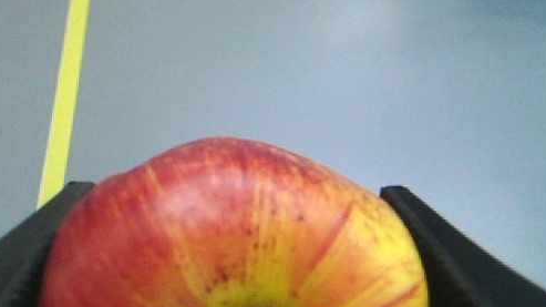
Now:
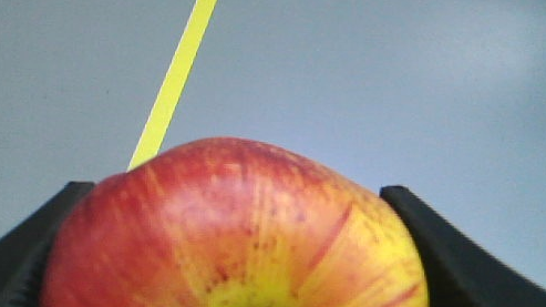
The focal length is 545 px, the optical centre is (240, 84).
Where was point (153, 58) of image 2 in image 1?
[37, 90]
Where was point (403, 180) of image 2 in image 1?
[292, 127]
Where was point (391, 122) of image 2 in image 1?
[270, 82]
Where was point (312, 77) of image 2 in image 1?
[192, 64]
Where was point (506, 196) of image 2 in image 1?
[378, 114]
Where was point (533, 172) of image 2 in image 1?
[393, 88]
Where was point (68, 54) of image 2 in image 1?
out of view
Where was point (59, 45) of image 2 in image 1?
out of view
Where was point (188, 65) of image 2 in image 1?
[74, 87]
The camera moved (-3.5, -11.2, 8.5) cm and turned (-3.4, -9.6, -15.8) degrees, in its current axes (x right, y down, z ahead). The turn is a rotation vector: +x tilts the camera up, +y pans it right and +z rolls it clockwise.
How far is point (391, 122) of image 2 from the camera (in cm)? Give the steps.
Match in image 1: (270, 82)
Lens distortion: small
With the camera's turn undone = (270, 82) rotated by (3.4, 9.6, 15.8) degrees = (366, 71)
Disparity in y = 71 - 122 = -51 px
Pixels from centre = 71 - 84 = -13 px
Depth = (focal length × move down - pixels from centre × move ahead) / disparity = (545 × (-11.2) - (-13) × 8.5) / (-51) = (-6104 - (-110.5)) / (-51) = -5993.5 / (-51) = 117.5 cm
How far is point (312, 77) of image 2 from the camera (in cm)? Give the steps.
Match in image 1: (192, 64)
Lens distortion: small
With the camera's turn undone = (192, 64) rotated by (3.4, 9.6, 15.8) degrees = (294, 32)
Disparity in y = 32 - 77 = -45 px
Pixels from centre = 32 - 84 = -52 px
Depth = (focal length × move down - pixels from centre × move ahead) / disparity = (545 × (-11.2) - (-52) × 8.5) / (-45) = (-6104 - (-442)) / (-45) = -5662 / (-45) = 125.8 cm
